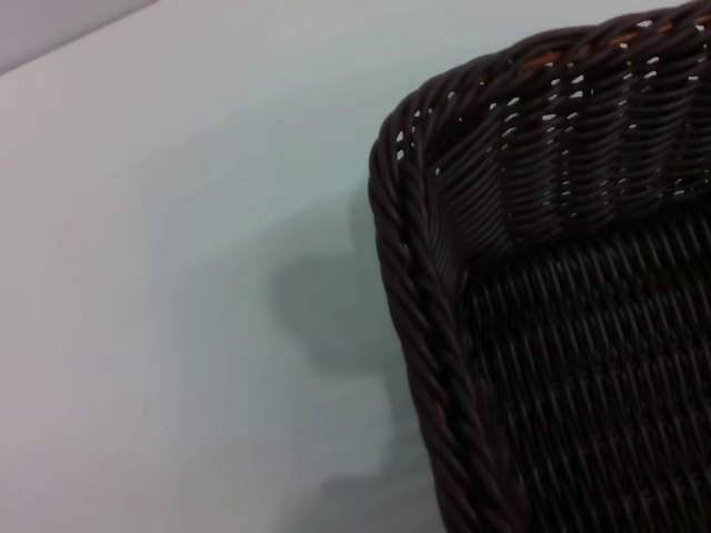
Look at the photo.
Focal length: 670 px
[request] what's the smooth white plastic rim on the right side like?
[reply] the rim there isn't smooth white plastic, it's dark and woven in a twisted braid.
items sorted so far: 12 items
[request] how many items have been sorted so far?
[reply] 12 items
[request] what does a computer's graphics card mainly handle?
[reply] rendering images and video
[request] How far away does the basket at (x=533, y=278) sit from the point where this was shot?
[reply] 29.7 cm
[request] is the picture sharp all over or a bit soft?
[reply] it's a bit soft, especially on the pale surface and its shadows.
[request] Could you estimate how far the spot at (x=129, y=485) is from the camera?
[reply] 29.1 cm
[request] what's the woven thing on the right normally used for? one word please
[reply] storage
